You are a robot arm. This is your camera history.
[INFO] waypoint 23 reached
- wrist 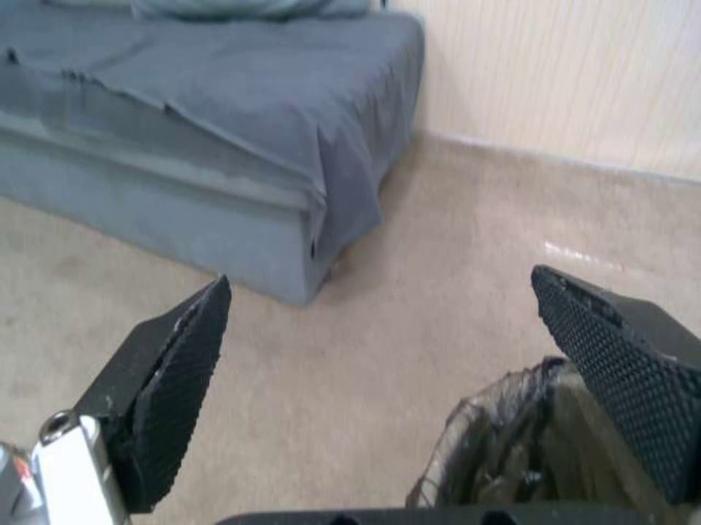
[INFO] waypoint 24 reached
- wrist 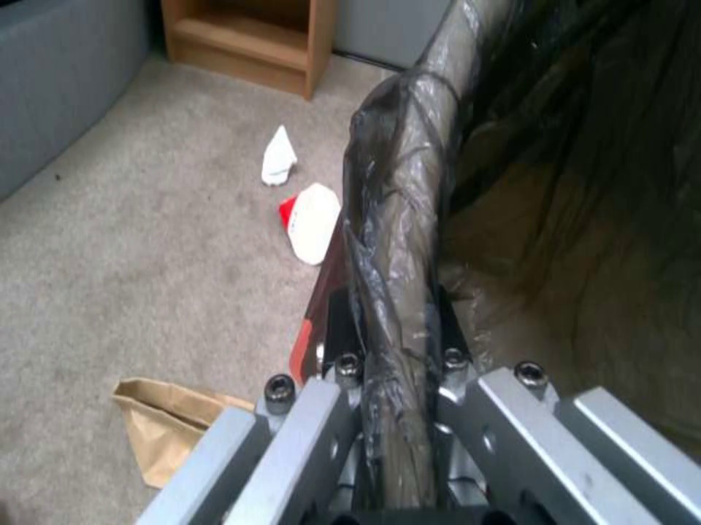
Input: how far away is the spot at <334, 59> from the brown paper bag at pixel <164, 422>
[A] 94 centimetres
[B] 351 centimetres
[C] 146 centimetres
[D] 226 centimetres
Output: A
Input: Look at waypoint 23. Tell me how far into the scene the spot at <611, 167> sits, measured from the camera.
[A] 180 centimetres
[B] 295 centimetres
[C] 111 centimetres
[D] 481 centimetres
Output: C
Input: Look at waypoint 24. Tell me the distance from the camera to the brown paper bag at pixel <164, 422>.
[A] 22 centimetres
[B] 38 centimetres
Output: B
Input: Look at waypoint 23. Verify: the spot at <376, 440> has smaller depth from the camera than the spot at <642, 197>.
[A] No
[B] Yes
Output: B
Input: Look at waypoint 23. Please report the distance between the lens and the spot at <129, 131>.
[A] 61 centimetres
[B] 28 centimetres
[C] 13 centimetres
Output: A
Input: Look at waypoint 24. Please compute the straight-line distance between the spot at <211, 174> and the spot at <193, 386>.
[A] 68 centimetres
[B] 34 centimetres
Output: B
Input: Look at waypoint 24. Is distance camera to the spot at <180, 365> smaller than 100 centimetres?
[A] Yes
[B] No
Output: A
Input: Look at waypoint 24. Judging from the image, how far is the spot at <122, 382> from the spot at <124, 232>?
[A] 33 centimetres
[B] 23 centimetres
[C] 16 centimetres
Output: B
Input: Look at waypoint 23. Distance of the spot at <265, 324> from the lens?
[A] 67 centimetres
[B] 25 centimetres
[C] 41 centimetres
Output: A
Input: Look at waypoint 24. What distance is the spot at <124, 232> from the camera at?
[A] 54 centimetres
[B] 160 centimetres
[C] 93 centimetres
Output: A
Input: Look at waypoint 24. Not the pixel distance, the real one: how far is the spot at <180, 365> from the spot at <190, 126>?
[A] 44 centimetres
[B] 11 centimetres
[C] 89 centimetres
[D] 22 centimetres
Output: A
